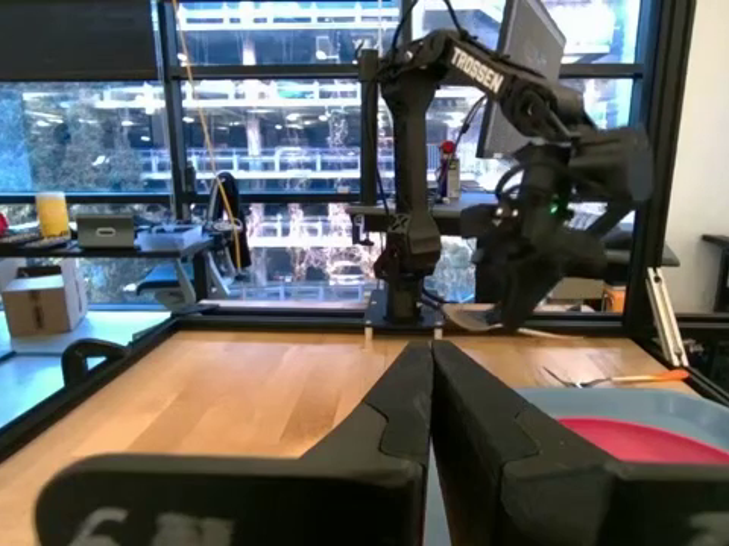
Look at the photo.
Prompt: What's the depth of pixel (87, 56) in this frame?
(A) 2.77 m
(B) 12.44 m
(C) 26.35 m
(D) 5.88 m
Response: (A)

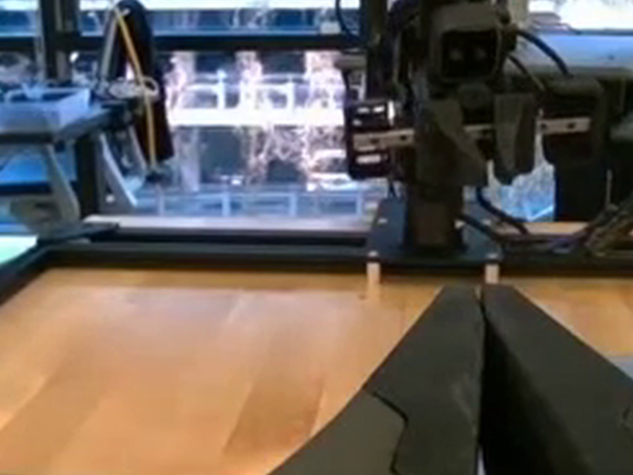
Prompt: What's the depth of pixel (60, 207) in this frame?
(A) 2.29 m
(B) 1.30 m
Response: (A)

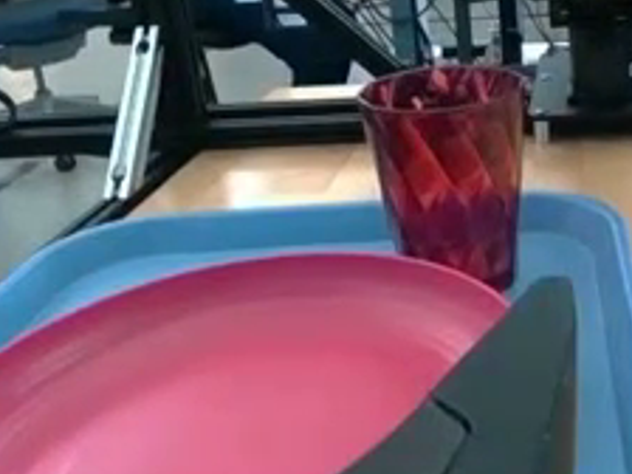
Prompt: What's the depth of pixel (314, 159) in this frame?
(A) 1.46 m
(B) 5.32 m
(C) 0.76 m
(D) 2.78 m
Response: (C)

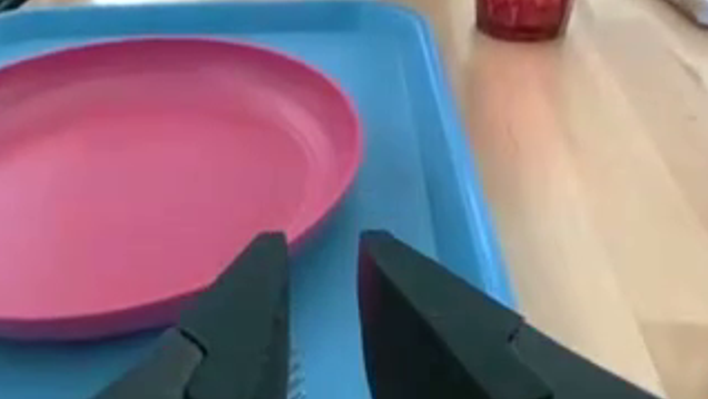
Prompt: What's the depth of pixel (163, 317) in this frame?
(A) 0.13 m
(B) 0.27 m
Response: (B)

